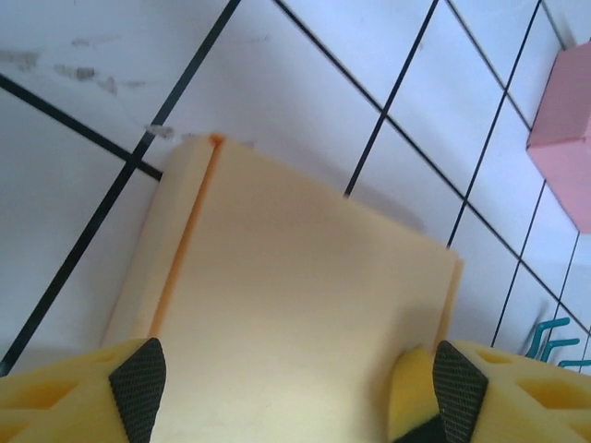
Q: What distance lies between the box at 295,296 and the tips of the gripper? Reply in plain English.
A: My estimate: 2.0 inches.
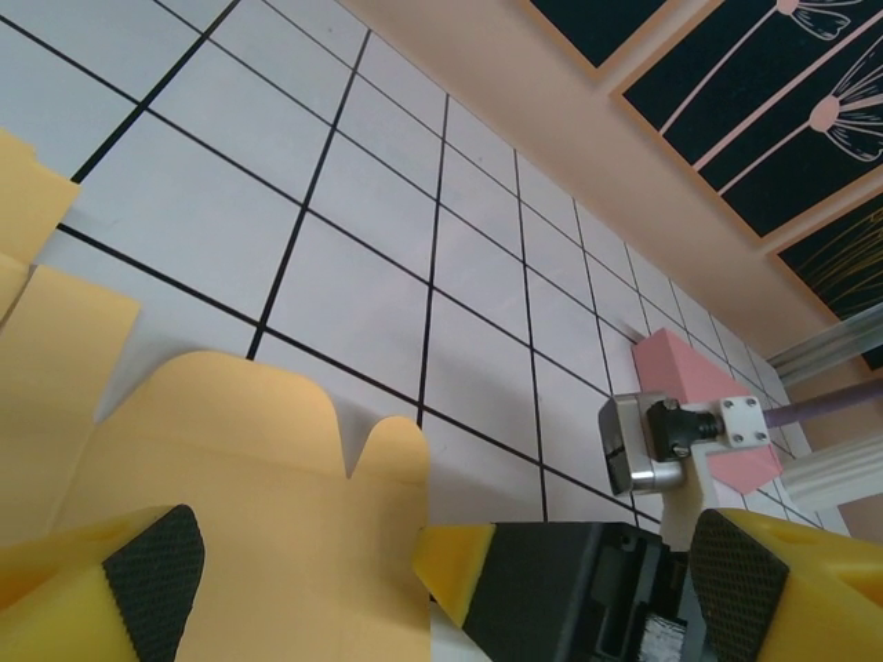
Q: What distance lies between the paper box at 249,469 and the tips of the gripper? Reply in plain English.
A: My estimate: 5.9 inches.
